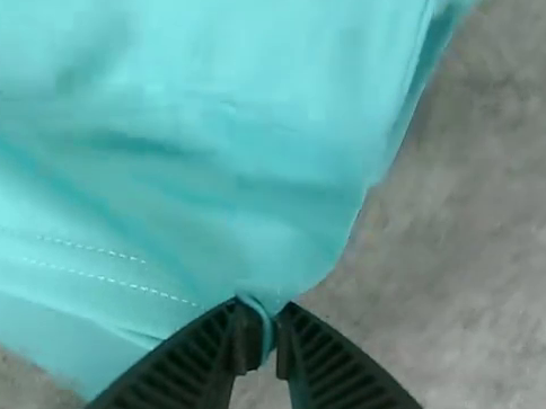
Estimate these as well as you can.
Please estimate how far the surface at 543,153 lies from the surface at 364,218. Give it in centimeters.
8.3 centimetres

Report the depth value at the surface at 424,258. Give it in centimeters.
23.6 centimetres

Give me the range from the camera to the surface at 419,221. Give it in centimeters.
23.0 centimetres

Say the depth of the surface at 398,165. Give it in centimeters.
22.2 centimetres

